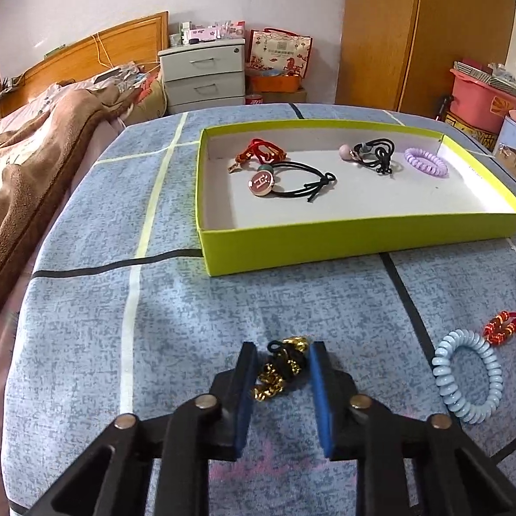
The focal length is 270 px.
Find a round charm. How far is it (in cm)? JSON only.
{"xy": [262, 181], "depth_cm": 19.2}
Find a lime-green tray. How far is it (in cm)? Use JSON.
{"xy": [255, 245], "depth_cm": 13.4}
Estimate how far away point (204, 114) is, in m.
0.313
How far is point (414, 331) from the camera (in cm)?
13.4
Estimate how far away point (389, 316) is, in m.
0.140
